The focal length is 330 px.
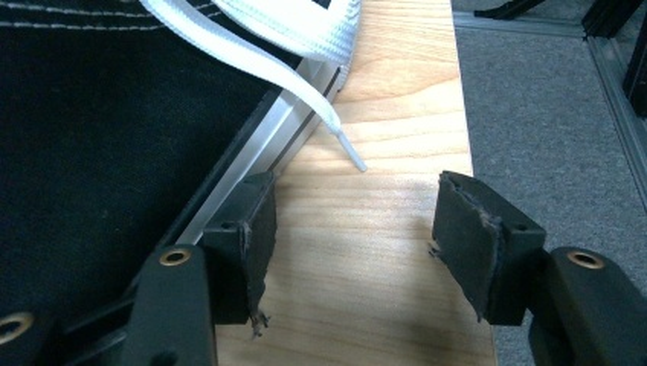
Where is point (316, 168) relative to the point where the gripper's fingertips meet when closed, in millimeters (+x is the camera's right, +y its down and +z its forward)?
(-11, -12, 10)

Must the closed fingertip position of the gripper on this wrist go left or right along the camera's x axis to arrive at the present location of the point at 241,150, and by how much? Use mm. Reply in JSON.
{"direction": "left", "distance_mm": 31}

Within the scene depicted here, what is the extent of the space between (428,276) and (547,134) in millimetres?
980

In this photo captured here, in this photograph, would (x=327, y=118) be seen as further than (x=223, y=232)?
Yes

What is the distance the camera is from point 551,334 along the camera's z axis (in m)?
0.060

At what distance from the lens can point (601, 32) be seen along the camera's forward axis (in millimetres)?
1067

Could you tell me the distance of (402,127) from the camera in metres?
0.131

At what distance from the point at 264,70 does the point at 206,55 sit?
0.015 m

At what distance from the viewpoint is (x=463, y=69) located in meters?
1.016

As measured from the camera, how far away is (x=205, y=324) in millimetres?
46

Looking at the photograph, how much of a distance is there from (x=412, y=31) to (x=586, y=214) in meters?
0.846

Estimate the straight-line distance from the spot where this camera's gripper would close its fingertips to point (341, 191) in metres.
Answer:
0.006

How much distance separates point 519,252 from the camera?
0.213ft

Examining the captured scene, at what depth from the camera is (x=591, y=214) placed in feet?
2.519

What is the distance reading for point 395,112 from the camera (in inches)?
5.32

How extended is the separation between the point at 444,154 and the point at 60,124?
11.3 centimetres

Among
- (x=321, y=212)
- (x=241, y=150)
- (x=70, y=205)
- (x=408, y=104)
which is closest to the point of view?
(x=70, y=205)

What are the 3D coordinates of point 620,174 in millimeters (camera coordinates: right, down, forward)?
(739, -20, 818)

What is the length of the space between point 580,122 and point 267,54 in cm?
109.4

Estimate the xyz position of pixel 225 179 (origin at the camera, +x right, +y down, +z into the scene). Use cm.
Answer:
(-2.5, -0.1, 8.5)

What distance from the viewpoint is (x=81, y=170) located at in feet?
0.203

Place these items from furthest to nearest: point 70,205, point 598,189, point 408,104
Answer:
point 598,189 → point 408,104 → point 70,205

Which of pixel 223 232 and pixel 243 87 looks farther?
pixel 243 87

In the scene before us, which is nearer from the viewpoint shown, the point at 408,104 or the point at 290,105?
the point at 290,105

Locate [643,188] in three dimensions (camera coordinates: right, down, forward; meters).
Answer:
(0.775, 0.014, 0.799)

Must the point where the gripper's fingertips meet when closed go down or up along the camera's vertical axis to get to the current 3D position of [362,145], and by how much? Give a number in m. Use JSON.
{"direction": "up", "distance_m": 0.021}

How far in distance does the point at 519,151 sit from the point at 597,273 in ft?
3.047
